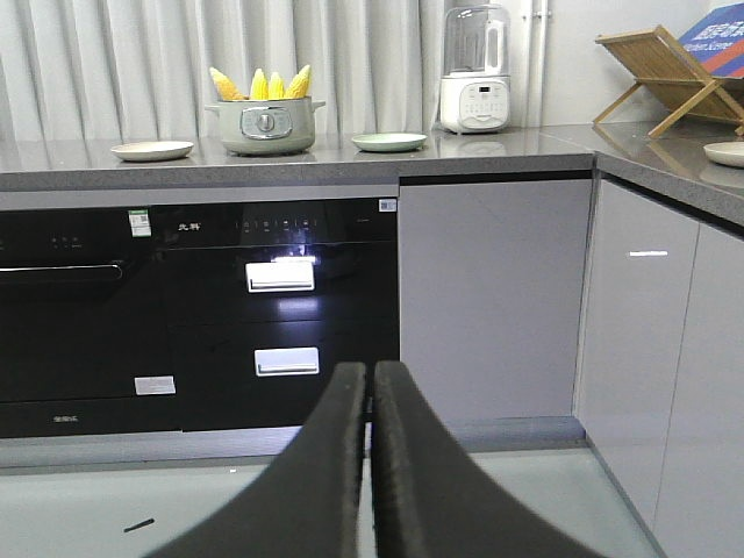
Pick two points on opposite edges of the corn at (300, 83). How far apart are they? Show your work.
Real size ≈ 8.5 cm
Opposite edges: (292, 98), (310, 68)
Size in the image = sqrt((310 - 292)^2 + (98 - 68)^2) = 35 px
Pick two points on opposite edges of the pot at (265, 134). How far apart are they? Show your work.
Real size ≈ 12.5 cm
Opposite edges: (264, 100), (267, 153)
Size in the image = sqrt((267 - 264)^2 + (153 - 100)^2) = 53 px
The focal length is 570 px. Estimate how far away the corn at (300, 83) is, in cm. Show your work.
Distance = focal length * real size / size in the image = 570 * 8.5 / 35 = 138.4 cm
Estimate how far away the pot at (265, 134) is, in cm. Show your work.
Distance = focal length * real size / size in the image = 570 * 12.5 / 53 = 134.4 cm
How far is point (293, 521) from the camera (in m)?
0.064
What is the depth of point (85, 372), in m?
1.480
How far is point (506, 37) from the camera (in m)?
1.681
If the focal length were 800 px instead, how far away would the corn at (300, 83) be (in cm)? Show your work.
Distance = focal length * real size / size in the image = 800 * 8.5 / 35 = 194.3 cm
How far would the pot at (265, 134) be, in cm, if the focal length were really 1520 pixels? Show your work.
Distance = focal length * real size / size in the image = 1520 * 12.5 / 53 = 358.5 cm
